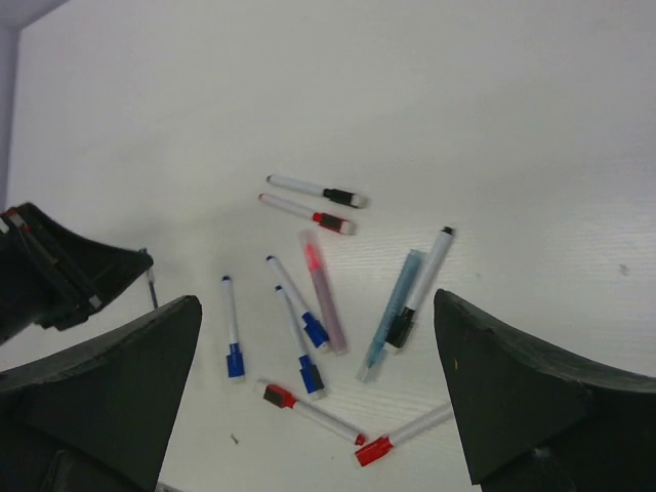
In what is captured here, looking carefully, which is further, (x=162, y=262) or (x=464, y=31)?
(x=162, y=262)

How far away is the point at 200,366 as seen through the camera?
441mm

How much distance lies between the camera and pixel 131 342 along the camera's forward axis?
0.097 meters

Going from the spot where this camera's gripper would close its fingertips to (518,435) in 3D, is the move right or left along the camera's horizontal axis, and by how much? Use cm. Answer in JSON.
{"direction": "right", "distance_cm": 4.4}

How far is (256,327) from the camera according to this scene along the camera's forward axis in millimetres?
406

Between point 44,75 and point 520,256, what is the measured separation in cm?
79.3

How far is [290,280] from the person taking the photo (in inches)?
15.29

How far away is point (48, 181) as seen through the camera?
2.107 feet

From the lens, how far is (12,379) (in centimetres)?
7.3

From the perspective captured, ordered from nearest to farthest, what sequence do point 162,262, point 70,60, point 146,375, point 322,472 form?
point 146,375, point 322,472, point 162,262, point 70,60

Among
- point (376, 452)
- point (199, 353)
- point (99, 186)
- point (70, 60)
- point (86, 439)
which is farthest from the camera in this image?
point (70, 60)

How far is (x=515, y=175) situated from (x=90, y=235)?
0.549 metres

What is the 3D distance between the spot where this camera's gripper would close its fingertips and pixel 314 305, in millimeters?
227

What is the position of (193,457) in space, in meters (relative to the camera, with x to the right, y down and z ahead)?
(-0.148, 0.226, 0.435)

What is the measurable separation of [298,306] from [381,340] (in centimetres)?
8.7

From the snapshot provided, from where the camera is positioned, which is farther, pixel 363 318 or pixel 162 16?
pixel 162 16

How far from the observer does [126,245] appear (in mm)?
525

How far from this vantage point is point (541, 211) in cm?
28.5

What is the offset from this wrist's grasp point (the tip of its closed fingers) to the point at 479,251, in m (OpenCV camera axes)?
(0.118, -0.017, 0.156)

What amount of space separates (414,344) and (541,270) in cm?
11.0

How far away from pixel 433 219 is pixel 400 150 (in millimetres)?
67

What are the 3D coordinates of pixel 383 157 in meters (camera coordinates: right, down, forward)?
(0.047, -0.079, 0.351)

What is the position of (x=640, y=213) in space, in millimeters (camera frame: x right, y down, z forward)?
(199, -23, 257)

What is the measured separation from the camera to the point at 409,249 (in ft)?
1.092

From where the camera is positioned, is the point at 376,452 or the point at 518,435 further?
the point at 376,452

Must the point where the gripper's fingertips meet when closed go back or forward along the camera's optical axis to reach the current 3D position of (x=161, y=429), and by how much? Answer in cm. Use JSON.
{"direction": "back", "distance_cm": 3.5}

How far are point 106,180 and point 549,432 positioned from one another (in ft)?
2.025
